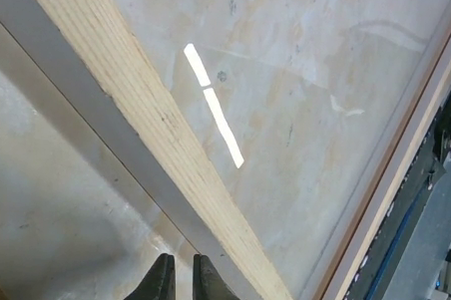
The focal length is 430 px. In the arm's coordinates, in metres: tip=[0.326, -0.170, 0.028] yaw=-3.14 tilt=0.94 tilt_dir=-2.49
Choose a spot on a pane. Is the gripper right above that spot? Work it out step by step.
Pane: pixel (307, 40)
Spot straight below the gripper: (149, 251)
Gap right in the image ~ 0.105 m
Gap up in the image ~ 0.075 m
Image right, in the arm's axes = (cos(yaw), sin(yaw)) = (cos(-3.14), sin(-3.14)) = (-1.000, -0.002)
Image up, in the arm's axes = (-sin(yaw), cos(yaw)) = (0.002, -1.000)
Move = gap right * image right + gap up * image up = 0.105 * (-1.000, -0.002) + 0.075 * (0.002, -1.000) = (-0.105, -0.075) m
New position = tip + move = (0.326, -0.170) + (-0.105, -0.075) = (0.221, -0.245) m
Length of the move = sqrt((-0.105)**2 + (-0.075)**2) = 0.129 m
Lined up (within 0.02 m)? 0.129 >= 0.02, so no
